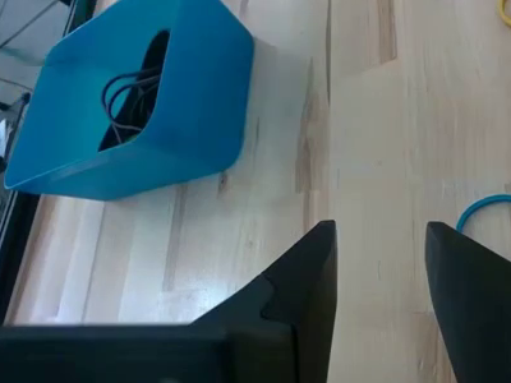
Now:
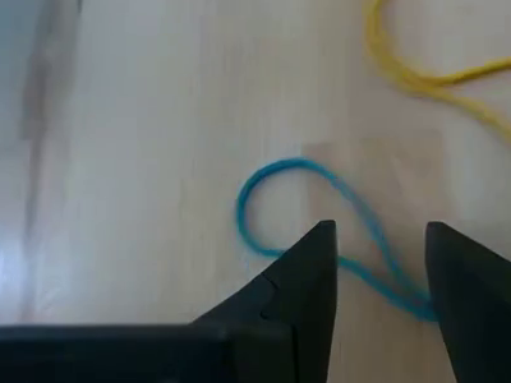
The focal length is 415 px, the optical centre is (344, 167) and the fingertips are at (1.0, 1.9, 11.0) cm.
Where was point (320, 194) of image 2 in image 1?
out of view
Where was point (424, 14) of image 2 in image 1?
out of view
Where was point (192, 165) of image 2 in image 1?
[419, 203]
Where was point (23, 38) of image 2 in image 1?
[293, 125]
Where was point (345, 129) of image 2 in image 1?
out of view
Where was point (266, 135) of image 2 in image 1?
[475, 177]
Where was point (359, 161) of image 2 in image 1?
out of view
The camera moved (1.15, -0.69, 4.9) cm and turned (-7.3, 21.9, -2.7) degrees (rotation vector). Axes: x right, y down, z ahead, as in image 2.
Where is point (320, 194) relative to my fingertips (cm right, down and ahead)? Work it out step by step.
Match in image 1: out of view, so can't triangulate
Depth by eye ≈ 12.7 cm
Right of the camera = (x - centre x) · depth / focal length = (320 - 344) · 12.7 / 415 = -0.7 cm
Down from the camera = (y - centre y) · depth / focal length = (194 - 167) · 12.7 / 415 = 0.8 cm
From the fingertips = (right, down, depth) - fingertips = (-0.7, 0.8, 12.7) - (1.0, 1.9, 11.0) = (-1.7, -1.1, 1.7) cm
Between the fingers? no
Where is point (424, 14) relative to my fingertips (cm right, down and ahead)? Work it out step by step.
Match in image 1: out of view, so can't triangulate
Depth by eye ≈ 13.4 cm
Right of the camera = (x - centre x) · depth / focal length = (424 - 344) · 13.4 / 415 = 2.6 cm
Down from the camera = (y - centre y) · depth / focal length = (14 - 167) · 13.4 / 415 = -4.9 cm
From the fingertips = (right, down, depth) - fingertips = (2.6, -4.9, 13.4) - (1.0, 1.9, 11.0) = (1.6, -6.8, 2.4) cm
Between the fingers? no
